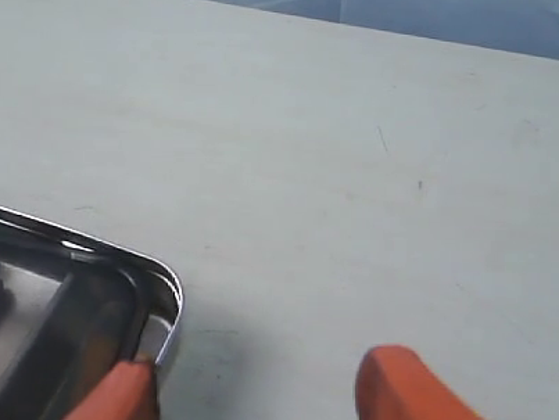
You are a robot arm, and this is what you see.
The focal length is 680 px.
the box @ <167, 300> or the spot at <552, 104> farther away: The spot at <552, 104>
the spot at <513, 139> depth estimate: 597 millimetres
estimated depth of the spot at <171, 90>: 642 millimetres
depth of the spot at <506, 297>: 507 millimetres
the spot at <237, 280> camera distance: 519 millimetres
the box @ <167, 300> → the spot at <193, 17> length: 359 millimetres
